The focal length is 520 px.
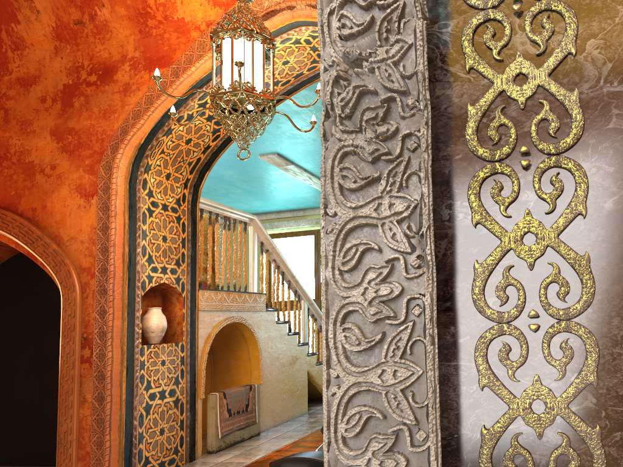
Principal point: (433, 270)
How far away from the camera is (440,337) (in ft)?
3.62

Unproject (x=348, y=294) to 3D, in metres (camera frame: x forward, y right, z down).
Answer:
(1.04, -0.18, 0.05)

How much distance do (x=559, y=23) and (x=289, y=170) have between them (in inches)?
365

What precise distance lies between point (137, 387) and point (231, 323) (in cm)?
187

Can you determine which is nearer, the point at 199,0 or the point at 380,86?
the point at 380,86

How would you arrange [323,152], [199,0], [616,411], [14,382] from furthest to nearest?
1. [14,382]
2. [199,0]
3. [323,152]
4. [616,411]

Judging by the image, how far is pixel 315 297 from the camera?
516 inches

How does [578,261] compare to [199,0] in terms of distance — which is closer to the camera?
[578,261]

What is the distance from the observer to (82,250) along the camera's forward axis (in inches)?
204

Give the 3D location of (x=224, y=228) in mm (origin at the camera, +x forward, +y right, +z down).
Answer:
(6925, -2846, -565)

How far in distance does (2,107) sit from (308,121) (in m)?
3.46

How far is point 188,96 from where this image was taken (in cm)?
524

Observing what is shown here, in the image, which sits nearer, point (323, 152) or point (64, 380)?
point (323, 152)

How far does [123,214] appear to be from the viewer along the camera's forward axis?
512cm

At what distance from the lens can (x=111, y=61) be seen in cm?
529

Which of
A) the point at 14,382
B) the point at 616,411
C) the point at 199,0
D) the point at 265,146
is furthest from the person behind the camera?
the point at 265,146

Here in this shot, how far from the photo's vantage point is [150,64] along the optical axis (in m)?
5.20

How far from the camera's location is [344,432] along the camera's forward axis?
102cm

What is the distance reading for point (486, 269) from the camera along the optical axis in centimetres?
109

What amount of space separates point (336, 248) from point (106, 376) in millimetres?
4919

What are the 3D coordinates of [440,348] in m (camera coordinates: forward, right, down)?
(1.10, 0.01, 0.17)

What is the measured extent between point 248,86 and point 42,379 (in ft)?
15.8

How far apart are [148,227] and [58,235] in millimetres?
846
